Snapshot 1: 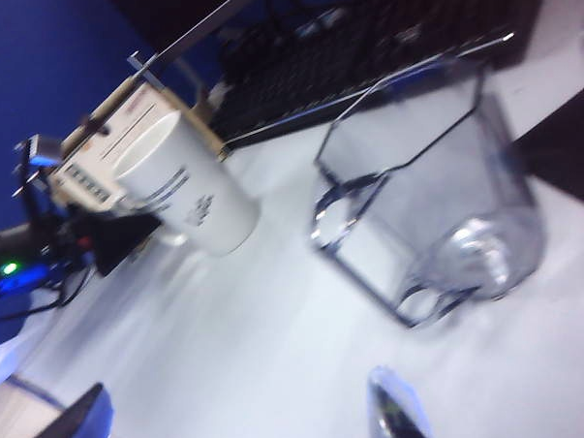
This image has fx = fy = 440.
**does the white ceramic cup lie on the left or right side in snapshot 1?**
Left.

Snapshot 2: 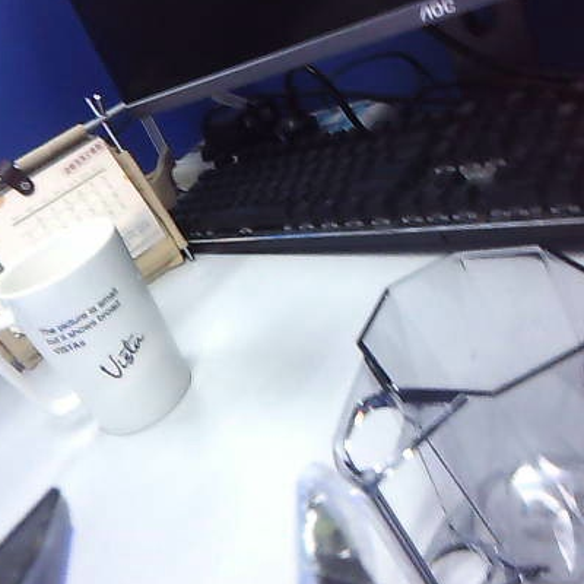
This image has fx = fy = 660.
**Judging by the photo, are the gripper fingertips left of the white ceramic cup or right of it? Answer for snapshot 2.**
Right.

